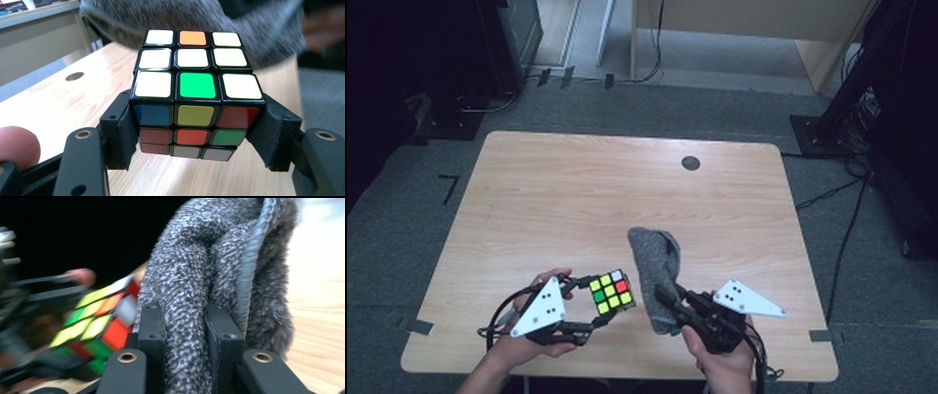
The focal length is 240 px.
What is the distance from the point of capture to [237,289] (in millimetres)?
96

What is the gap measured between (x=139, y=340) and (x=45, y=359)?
0.116 m

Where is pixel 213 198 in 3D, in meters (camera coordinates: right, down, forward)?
(0.018, -0.043, 0.107)

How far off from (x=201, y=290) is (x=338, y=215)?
2201 millimetres

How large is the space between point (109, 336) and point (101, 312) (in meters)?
0.023

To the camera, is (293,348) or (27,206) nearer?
(293,348)

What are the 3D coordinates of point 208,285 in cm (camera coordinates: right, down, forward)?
(1.5, -0.4, 9.8)

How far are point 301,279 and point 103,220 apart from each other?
77.6cm

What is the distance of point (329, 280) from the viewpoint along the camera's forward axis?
35.7 cm

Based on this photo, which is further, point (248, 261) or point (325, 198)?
point (325, 198)

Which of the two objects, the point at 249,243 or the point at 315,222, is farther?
the point at 315,222

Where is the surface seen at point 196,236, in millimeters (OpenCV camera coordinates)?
(10, -25, 99)

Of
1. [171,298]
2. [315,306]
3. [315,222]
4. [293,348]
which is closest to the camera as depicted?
[171,298]

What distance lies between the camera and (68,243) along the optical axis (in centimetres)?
84.0

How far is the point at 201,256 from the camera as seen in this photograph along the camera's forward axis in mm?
97

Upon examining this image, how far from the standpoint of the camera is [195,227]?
9.8cm

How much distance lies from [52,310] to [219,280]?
0.167 metres

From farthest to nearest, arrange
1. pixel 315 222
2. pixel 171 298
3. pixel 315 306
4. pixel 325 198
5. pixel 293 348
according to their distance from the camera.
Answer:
pixel 325 198
pixel 315 222
pixel 315 306
pixel 293 348
pixel 171 298

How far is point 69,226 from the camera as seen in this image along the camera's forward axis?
0.834 metres

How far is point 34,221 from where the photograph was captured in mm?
748

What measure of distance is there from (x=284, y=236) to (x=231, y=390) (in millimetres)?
74

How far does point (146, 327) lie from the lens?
0.258 ft

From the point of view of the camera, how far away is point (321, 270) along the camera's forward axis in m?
0.382
